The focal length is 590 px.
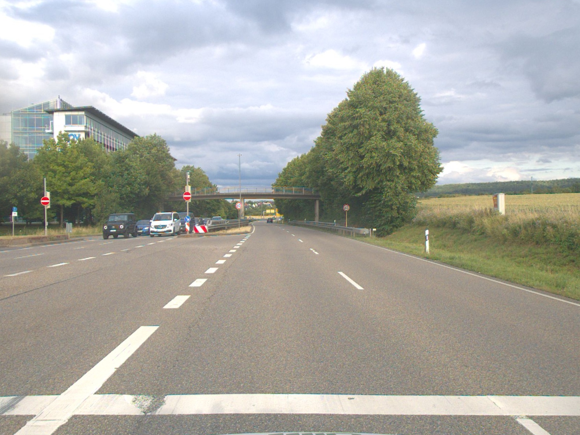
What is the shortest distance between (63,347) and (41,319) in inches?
85.6

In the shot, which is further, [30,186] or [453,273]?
[30,186]

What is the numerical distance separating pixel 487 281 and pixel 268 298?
6.19 m

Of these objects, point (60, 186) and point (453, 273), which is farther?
point (60, 186)

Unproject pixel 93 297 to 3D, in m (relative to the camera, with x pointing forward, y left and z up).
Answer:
(11.02, 3.68, -1.43)

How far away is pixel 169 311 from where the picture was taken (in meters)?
9.45

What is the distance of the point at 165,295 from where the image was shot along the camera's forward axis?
1141cm

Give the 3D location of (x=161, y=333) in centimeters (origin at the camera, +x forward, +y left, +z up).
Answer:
(767, 167, -143)

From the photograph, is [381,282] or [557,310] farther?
[381,282]

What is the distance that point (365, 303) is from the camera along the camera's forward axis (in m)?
10.5

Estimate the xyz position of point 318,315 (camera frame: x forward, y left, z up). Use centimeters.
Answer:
(912, -44, -144)

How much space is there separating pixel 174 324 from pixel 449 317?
13.6 feet

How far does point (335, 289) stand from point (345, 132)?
36608 mm

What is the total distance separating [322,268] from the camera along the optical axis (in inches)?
684

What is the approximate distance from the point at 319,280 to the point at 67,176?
6897 cm

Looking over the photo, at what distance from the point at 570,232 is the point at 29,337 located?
19020 mm

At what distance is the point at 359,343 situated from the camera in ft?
23.7

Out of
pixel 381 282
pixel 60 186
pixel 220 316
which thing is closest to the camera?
pixel 220 316

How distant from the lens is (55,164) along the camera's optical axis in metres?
77.0

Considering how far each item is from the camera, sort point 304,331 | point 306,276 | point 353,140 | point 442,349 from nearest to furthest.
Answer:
point 442,349
point 304,331
point 306,276
point 353,140

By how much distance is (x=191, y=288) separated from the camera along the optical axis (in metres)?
12.6

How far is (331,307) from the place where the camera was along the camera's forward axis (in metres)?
10.0

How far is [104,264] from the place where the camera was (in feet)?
63.3
